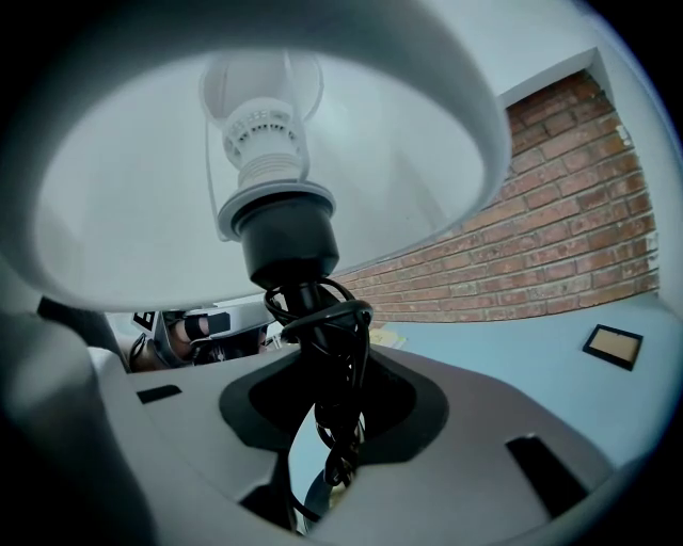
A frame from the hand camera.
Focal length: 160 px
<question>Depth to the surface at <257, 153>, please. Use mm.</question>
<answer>approx. 83 mm</answer>
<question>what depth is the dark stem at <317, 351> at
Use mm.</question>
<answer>approx. 85 mm</answer>
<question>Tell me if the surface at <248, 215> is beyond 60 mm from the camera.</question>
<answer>yes</answer>
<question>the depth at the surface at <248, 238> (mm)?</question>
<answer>approx. 86 mm</answer>
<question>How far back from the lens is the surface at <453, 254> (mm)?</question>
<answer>approx. 567 mm</answer>
